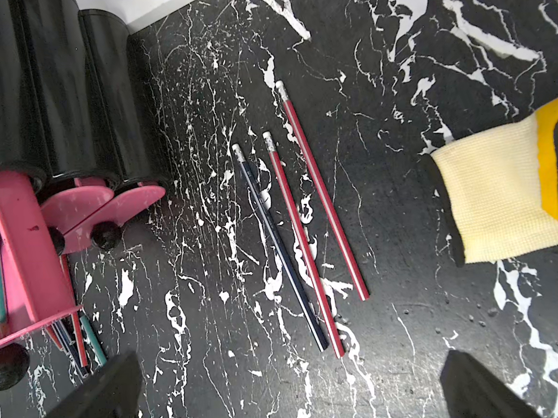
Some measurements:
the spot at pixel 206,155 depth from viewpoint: 33.8 cm.
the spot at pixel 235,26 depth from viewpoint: 31.6 cm.
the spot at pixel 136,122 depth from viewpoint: 32.8 cm.
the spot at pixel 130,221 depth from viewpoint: 40.0 cm.
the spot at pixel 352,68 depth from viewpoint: 25.7 cm.
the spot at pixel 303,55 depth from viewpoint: 27.9 cm.
